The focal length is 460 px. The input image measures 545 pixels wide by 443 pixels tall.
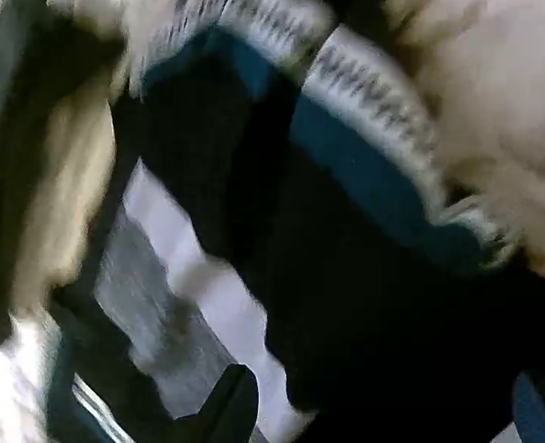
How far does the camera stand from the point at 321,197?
0.155 meters

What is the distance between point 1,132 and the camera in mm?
296

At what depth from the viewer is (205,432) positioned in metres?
0.090

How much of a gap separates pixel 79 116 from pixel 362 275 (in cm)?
27.7

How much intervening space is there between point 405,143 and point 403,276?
0.041m

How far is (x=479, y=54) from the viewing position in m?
0.141

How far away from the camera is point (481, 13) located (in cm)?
14.1

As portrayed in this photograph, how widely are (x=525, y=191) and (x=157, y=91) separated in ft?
0.563

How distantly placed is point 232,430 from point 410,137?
0.320ft

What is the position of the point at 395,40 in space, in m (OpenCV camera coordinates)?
(0.043, -0.068, 0.163)

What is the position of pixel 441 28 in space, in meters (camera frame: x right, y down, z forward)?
(0.056, -0.070, 0.150)

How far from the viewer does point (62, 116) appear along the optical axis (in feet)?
1.070

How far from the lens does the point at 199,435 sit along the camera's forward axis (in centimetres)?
8.9

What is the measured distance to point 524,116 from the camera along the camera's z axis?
0.131m
